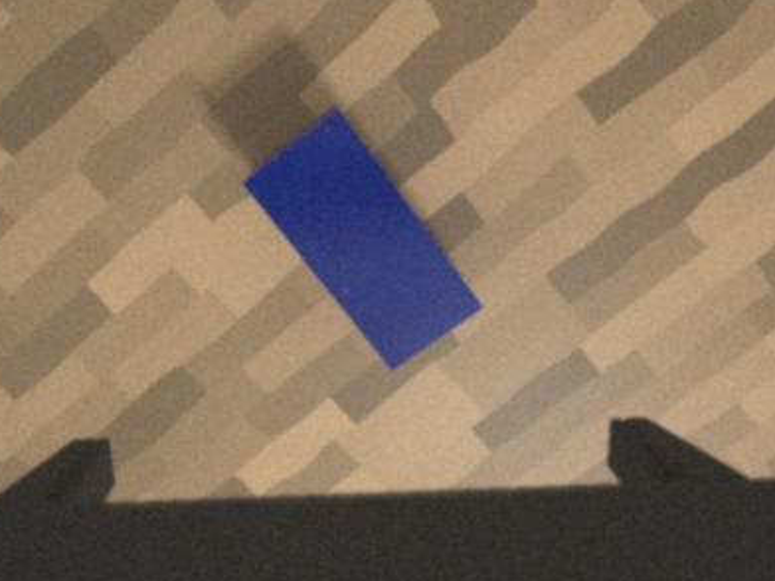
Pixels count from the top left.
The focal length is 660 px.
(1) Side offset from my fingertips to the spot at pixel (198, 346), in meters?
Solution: From here, 0.061 meters to the left.
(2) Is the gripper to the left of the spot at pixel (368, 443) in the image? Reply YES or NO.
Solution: YES
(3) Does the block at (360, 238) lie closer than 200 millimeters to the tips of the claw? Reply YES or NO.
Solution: YES
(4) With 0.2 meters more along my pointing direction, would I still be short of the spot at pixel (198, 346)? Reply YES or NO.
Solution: NO
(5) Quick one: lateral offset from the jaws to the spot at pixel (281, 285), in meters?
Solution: Maybe 0.026 meters to the left.
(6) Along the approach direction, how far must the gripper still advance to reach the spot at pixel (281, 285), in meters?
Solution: Approximately 0.144 meters.
